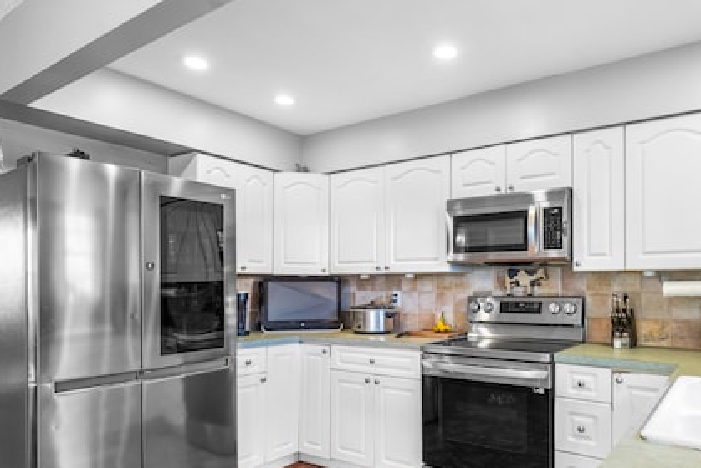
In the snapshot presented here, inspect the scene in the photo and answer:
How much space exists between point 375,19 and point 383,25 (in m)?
0.07

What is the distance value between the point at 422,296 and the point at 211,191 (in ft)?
5.42

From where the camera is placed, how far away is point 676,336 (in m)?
2.51

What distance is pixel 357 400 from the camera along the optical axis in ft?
10.6

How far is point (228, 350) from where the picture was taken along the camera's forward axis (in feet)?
9.46

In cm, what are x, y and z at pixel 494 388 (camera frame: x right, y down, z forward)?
(76, 82, 255)

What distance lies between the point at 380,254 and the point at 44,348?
6.67 ft

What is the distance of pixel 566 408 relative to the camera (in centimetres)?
234

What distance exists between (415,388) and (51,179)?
2.09 meters

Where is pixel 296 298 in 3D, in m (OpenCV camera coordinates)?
(-0.38, 0.49, 3.84)

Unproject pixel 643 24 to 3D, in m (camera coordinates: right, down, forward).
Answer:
(1.35, -0.97, 2.23)

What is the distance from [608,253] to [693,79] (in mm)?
955

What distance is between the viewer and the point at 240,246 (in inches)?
141

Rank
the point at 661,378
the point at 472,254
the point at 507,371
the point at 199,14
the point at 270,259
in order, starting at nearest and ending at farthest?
the point at 199,14, the point at 661,378, the point at 507,371, the point at 472,254, the point at 270,259

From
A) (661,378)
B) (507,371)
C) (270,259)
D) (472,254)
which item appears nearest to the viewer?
(661,378)

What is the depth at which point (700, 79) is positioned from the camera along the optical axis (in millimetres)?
2336

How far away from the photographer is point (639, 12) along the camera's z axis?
2141mm

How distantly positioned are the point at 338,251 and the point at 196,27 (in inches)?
72.6

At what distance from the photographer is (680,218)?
2361mm

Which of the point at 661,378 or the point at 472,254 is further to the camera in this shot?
the point at 472,254

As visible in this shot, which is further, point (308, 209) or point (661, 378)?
point (308, 209)

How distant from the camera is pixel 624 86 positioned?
2.57 m

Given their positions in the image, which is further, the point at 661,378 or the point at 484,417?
the point at 484,417
